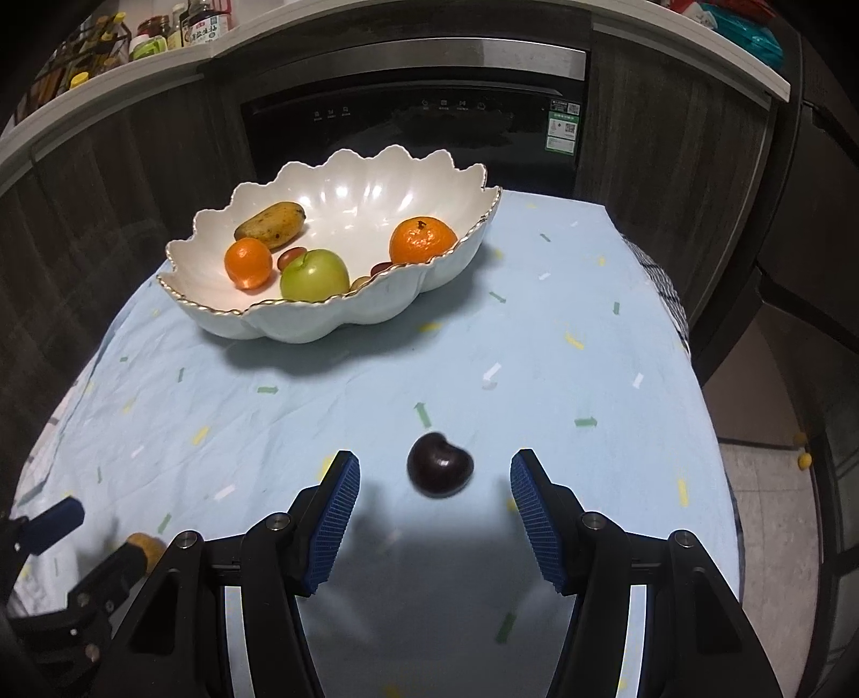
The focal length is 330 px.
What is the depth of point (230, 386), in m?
0.20
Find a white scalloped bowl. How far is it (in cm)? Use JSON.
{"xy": [353, 200], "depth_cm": 32.2}
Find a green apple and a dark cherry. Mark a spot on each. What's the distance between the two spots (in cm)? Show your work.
Green apple: at (317, 275), depth ≈ 19.2 cm
Dark cherry: at (439, 466), depth ≈ 13.8 cm
Difference in the image plane ≈ 12.4 cm
Depth difference = 19.2 - 13.8 = 5.4 cm
Straight-line distance = √(difference in the image plane² + depth difference²) = √(12.4² + 5.4²) = 13.5 cm
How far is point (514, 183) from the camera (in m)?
0.45
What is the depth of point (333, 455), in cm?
16.4
